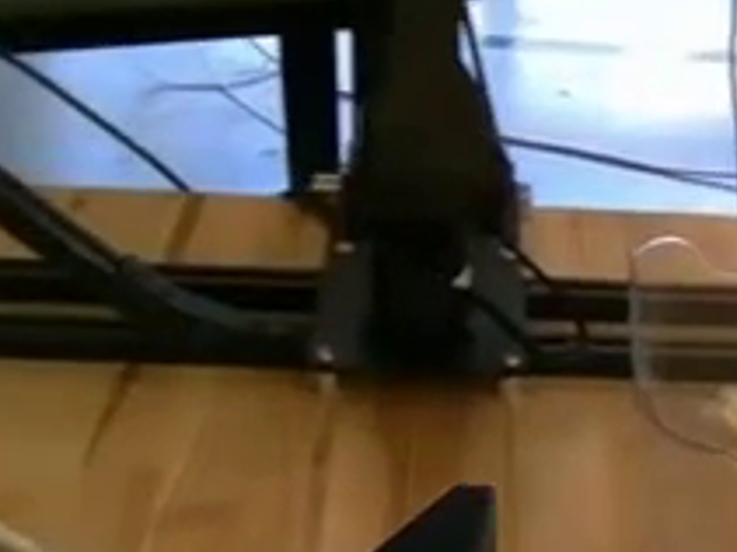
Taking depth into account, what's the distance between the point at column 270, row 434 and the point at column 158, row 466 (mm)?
approx 61 millimetres
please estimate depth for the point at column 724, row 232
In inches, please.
Roughly 30.6 inches from the viewpoint.
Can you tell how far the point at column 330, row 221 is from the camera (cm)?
Around 79.9 centimetres.
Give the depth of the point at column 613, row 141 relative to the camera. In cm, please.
Somewhere near 256.2 centimetres.
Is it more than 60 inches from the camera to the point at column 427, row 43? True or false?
False.
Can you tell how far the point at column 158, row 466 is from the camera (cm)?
Close to 62.1 centimetres.
